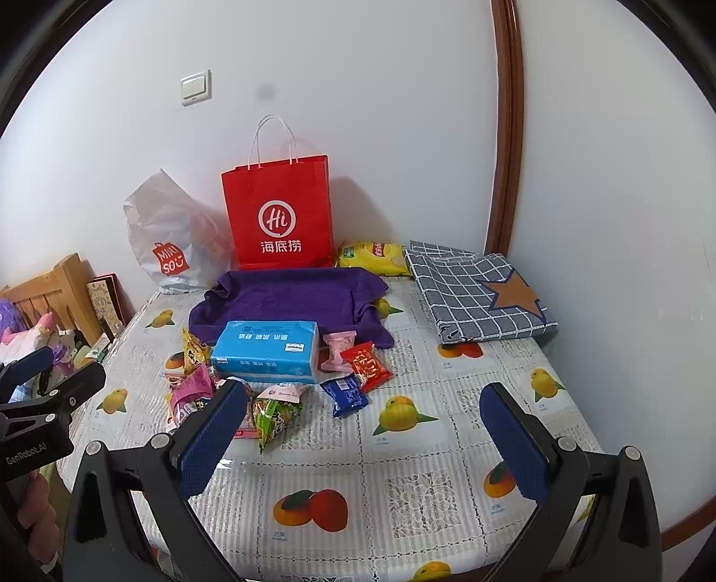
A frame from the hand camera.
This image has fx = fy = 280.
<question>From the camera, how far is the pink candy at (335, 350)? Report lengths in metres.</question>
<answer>0.416 metres.</answer>
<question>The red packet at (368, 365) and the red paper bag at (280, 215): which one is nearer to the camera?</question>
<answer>The red packet.</answer>
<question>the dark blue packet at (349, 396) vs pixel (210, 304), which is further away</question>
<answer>Pixel (210, 304).</answer>
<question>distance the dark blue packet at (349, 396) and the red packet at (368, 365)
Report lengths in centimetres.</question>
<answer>5.7 centimetres.</answer>
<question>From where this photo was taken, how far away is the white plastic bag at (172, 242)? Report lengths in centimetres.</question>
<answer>50.0 centimetres.</answer>
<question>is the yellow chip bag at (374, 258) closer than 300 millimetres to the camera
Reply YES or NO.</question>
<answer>NO.</answer>
